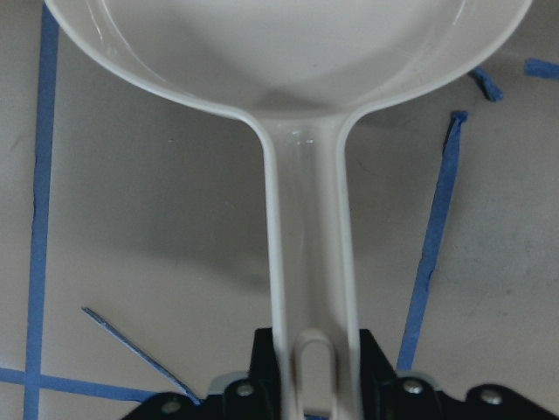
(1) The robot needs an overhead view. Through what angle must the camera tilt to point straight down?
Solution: 9°
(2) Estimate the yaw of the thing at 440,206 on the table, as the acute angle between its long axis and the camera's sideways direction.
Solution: 81°
